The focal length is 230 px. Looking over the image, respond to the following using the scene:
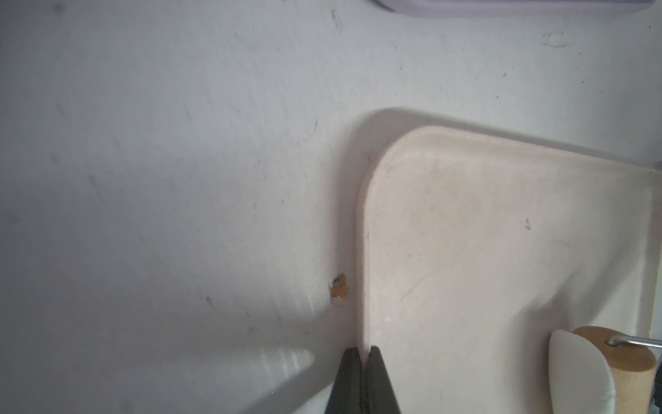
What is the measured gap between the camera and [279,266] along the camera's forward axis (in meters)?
0.079

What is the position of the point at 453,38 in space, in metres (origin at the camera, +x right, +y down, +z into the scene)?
(0.051, -0.069, 0.099)

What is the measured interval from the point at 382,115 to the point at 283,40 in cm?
4.0

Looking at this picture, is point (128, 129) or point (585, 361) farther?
point (585, 361)

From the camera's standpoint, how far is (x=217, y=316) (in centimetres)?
7.2

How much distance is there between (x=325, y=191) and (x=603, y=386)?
20.0cm

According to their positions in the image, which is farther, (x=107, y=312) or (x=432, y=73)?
(x=432, y=73)

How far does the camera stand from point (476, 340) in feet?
0.439

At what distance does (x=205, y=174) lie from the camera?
0.065 m

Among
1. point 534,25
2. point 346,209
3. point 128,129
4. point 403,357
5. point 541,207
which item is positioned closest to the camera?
point 128,129

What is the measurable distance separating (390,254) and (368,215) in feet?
0.071

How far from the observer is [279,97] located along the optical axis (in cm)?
7.0

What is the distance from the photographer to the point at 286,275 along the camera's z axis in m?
0.080

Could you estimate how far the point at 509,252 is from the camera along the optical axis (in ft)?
0.451

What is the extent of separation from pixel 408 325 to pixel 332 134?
0.085m

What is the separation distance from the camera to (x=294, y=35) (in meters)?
0.070

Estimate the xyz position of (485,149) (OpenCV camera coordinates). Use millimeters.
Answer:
(76, -29, 118)

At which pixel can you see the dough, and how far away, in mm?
[573, 376], 150 mm
